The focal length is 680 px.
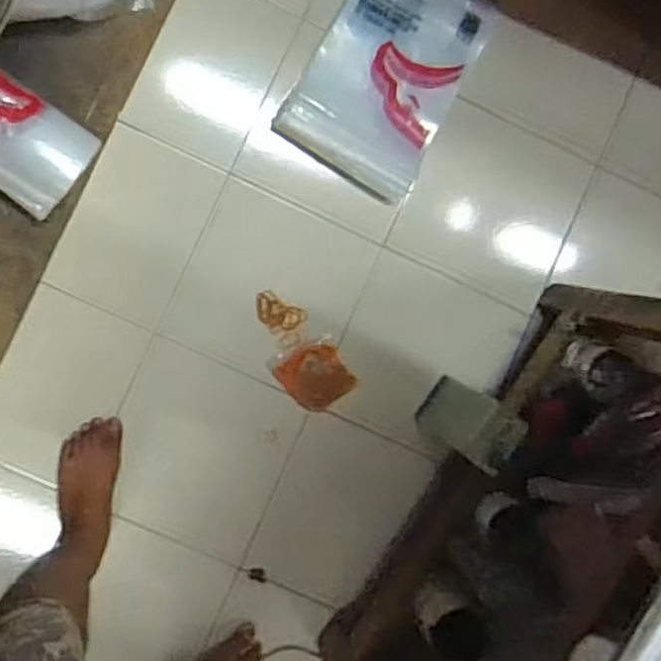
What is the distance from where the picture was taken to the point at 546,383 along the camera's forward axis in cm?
129.3

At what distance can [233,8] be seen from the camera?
112.6 cm

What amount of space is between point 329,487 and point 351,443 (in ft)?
0.28

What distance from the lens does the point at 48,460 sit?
1176 millimetres

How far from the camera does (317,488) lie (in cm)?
129.1

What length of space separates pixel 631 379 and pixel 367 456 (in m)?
0.44

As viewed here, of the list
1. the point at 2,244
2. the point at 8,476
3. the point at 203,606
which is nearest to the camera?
the point at 2,244

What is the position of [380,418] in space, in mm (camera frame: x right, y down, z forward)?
(77, 143, 1284)

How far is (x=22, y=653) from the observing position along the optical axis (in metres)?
0.65

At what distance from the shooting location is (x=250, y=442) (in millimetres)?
1272

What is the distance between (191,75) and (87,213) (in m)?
0.31

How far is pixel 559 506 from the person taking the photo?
3.598 feet

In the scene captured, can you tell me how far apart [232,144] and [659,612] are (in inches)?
36.65

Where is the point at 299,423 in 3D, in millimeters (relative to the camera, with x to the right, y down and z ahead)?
(-64, 155, 1269)

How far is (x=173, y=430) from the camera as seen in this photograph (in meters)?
1.24

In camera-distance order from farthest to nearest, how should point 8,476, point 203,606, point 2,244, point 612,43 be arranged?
point 612,43
point 203,606
point 8,476
point 2,244

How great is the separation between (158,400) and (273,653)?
0.49m

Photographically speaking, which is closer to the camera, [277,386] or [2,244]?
[2,244]

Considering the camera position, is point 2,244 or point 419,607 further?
point 419,607

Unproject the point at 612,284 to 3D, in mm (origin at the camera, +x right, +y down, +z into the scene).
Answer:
(541, -106, 1473)

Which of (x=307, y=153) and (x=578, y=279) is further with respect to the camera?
(x=578, y=279)

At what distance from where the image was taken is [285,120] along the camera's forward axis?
1.14 metres

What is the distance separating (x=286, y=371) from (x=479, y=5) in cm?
74.4
